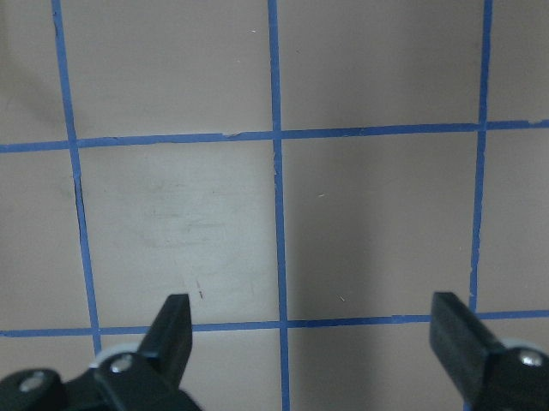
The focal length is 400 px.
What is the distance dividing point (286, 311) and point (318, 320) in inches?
1.67

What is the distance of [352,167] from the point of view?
476 millimetres

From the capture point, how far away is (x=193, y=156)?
0.47 meters

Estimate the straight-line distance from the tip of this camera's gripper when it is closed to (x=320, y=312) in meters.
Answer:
0.37

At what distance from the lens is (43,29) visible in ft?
1.47

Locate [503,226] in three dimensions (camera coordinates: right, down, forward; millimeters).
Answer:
(271, 27, 489)

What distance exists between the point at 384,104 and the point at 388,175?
0.268 ft

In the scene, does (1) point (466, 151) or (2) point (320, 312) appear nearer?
(1) point (466, 151)

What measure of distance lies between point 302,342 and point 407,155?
26.8 centimetres

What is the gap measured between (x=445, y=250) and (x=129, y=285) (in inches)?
15.58

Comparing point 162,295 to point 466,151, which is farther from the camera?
point 162,295

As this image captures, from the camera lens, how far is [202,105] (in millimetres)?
463

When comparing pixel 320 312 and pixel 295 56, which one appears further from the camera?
pixel 320 312

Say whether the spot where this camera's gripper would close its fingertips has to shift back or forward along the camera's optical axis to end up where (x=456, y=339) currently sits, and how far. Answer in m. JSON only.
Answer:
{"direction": "back", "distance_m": 0.037}

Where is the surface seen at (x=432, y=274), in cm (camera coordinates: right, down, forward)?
(18.8, 8.8, 50.0)

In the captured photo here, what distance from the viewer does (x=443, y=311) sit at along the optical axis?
0.433 feet

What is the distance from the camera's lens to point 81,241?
492mm

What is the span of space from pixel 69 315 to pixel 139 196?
18.3 centimetres

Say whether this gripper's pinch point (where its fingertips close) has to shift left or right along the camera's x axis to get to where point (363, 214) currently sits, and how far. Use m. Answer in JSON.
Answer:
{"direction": "right", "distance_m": 0.088}

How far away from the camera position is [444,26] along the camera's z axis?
0.45 m

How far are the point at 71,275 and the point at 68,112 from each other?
19.9cm

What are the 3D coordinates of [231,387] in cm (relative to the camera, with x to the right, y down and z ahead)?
(-6.6, 24.2, 52.8)

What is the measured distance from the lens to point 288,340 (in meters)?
0.52

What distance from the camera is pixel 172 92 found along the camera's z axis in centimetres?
46.0

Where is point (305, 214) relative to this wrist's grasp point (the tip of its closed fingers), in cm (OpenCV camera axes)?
(1.8, -2.6, 32.7)
